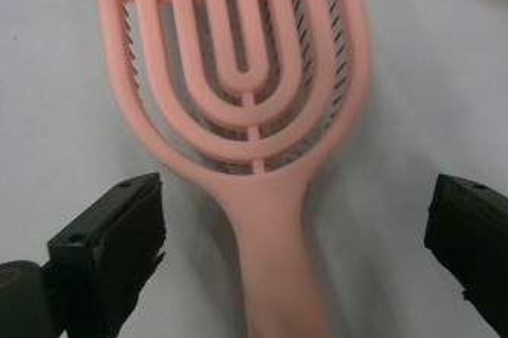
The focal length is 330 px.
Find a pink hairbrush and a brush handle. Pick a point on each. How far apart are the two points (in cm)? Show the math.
Pink hairbrush: pixel (267, 118), depth ≈ 9.4 cm
Brush handle: pixel (285, 315), depth ≈ 9.2 cm
Gap across the image ≈ 5.5 cm
Depth gap = 9.4 − 9.2 = 0.2 cm
Total distance = √(gap across the image² + depth gap²) = √(5.5² + 0.2²) = 5.5 cm
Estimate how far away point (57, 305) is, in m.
0.063
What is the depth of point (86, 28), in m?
0.121
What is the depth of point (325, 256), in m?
0.120
